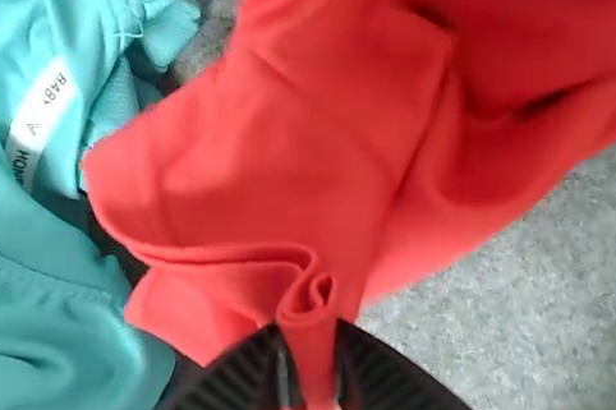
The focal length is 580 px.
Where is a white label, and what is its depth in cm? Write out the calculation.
Position in the image: (40, 110)
Edges: (17, 111), (54, 129)
Apparent size = sqrt((54 - 17)**2 + (129 - 111)**2) = 41 px
True size ~ 1.1 cm
Distance = focal length * true size / apparent size = 580 * 1.1 / 41 = 15.6 cm
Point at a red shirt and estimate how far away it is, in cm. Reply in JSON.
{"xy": [583, 27], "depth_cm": 15.3}
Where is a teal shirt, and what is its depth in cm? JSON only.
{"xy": [69, 14], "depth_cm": 14.3}
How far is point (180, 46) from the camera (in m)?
0.17
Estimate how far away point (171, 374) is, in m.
0.18
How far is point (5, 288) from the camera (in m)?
0.16
